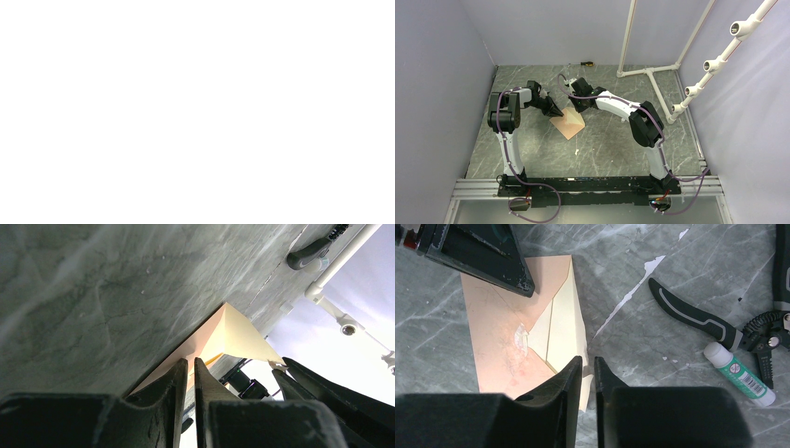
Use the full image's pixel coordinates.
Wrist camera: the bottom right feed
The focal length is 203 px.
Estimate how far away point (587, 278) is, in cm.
19.5
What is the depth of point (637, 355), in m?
0.208
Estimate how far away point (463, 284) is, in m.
0.202
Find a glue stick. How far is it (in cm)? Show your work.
Location: (740, 374)
Edge pixels: (707, 345), (770, 404)
Apparent size = sqrt((770 - 707)^2 + (404 - 345)^2) = 86 px
True size: about 8.1 cm
Depth = focal length * true size / apparent size = 203 * 8.1 / 86 = 19.1 cm
